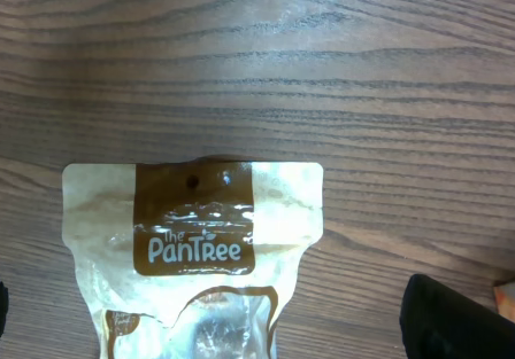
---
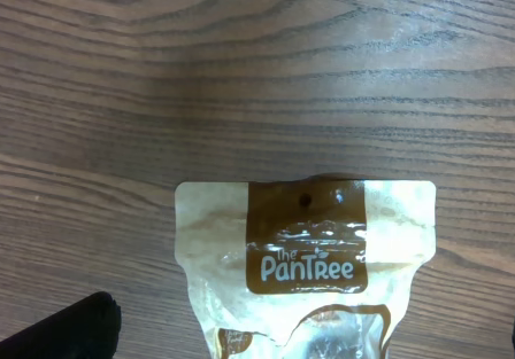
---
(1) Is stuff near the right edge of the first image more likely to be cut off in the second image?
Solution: Yes.
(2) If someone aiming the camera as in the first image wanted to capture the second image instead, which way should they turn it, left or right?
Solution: Left.
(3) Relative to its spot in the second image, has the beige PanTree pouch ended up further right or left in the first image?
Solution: Left.
